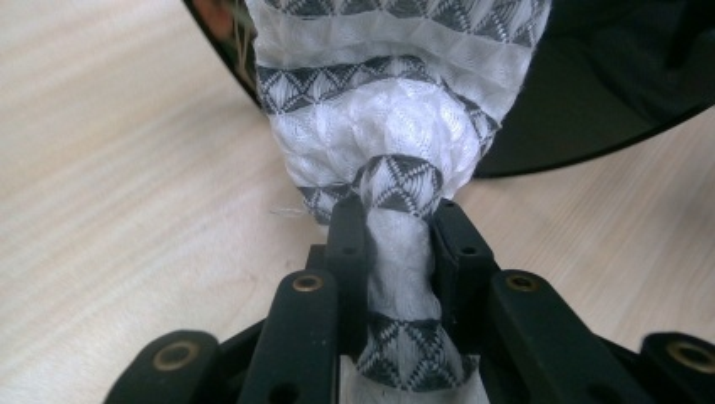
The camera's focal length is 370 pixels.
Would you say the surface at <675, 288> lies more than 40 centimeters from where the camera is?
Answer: no
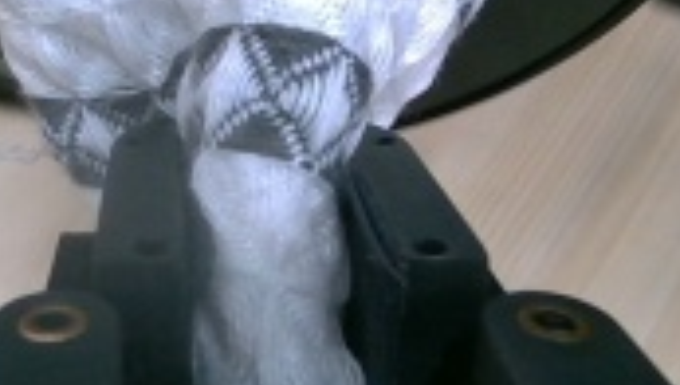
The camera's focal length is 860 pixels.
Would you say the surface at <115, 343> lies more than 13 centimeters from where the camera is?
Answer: no
